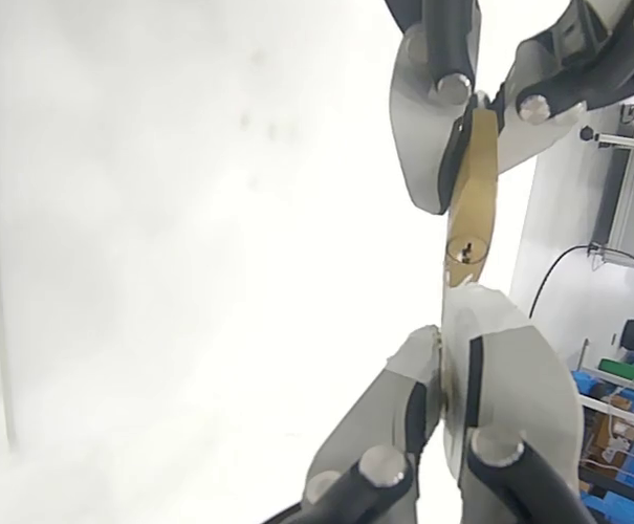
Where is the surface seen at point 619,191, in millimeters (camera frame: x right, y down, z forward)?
(2049, -499, 3166)

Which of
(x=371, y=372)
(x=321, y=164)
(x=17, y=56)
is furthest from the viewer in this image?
(x=371, y=372)

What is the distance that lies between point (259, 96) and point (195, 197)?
58mm

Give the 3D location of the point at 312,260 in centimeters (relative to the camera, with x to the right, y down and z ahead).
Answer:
(-0.1, 0.1, 30.8)

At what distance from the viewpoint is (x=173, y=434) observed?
26.7cm

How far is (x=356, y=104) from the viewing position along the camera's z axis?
0.305 m

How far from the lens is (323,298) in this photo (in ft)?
1.054

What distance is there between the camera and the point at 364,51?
11.79 inches

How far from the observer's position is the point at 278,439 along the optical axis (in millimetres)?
322

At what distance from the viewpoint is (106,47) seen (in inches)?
8.32

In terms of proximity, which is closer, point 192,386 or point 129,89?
point 129,89

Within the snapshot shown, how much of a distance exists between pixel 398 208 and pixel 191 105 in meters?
0.164

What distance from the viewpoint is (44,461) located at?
0.741 feet

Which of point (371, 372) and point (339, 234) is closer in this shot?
point (339, 234)

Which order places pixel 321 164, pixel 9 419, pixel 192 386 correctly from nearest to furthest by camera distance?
pixel 9 419
pixel 192 386
pixel 321 164

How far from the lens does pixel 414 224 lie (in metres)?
0.371

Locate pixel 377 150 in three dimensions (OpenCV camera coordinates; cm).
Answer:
(4.0, -6.9, 32.7)

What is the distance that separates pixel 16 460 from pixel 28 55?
0.157 metres

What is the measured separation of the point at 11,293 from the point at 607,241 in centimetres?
356.0

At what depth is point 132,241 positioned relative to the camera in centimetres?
23.3

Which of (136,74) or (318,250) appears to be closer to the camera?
(136,74)

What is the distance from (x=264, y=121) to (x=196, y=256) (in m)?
0.074

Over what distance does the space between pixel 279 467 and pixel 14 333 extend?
185 mm
